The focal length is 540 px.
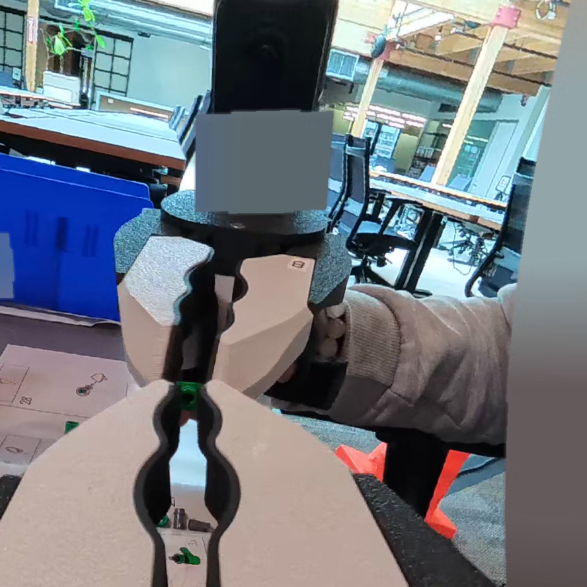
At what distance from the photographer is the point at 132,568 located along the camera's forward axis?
6.8 cm

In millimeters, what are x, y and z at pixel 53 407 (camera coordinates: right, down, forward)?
(-147, 68, 304)

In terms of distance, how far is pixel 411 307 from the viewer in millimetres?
378

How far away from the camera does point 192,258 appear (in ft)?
0.67

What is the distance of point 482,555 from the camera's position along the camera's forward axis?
1.47m

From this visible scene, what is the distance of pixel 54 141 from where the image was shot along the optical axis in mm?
1669

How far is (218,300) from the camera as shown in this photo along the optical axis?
9.21 inches

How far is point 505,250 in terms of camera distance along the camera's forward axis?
307.9 centimetres

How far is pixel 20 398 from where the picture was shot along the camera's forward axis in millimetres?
301

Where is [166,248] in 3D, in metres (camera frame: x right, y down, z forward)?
(-0.050, -0.015, 0.209)

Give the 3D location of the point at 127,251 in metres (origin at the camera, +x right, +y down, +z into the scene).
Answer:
(-0.064, -0.014, 0.204)

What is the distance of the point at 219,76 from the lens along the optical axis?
0.777ft
